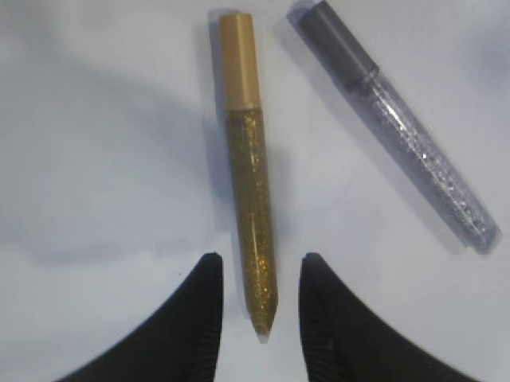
The gold glue lies ahead of the gripper tips, along the gripper axis, by 3.8 cm.
The side-to-side move that centers the gripper on the gold glue is 0.5 cm left.
